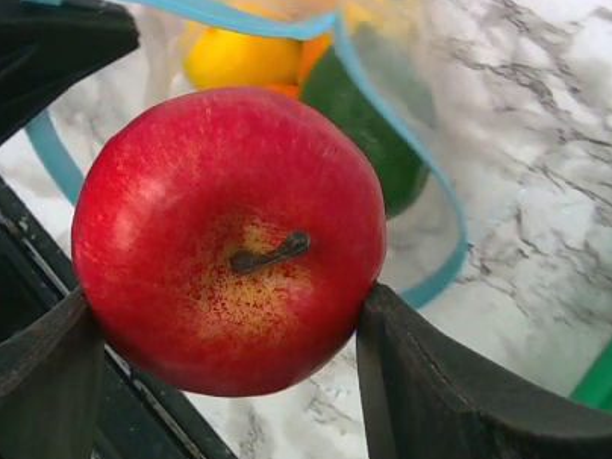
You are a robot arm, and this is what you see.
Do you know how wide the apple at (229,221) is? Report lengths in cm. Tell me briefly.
The real width of the apple at (229,221) is roughly 6 cm.
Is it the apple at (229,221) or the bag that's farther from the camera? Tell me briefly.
Comparing the bag and the apple at (229,221), the more distant object is the bag.
